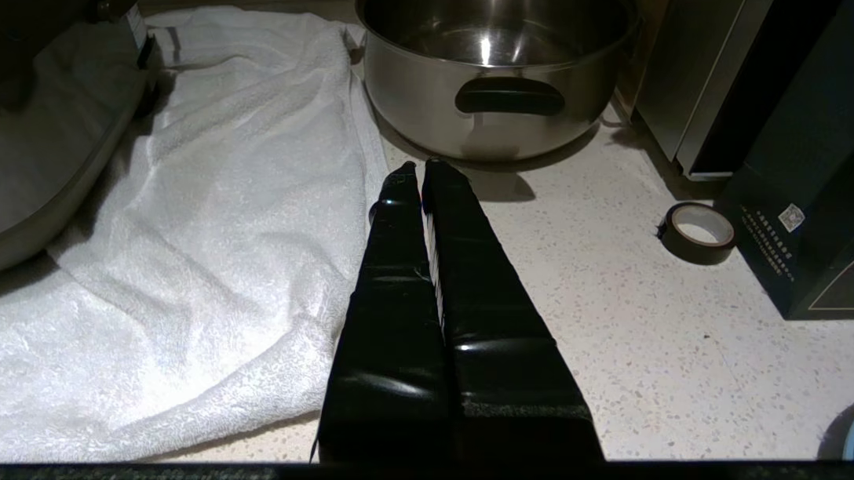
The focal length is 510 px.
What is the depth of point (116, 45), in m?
0.440
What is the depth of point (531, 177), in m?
0.457
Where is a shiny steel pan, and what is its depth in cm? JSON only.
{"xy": [498, 49], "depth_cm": 55.6}
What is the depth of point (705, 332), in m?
0.350
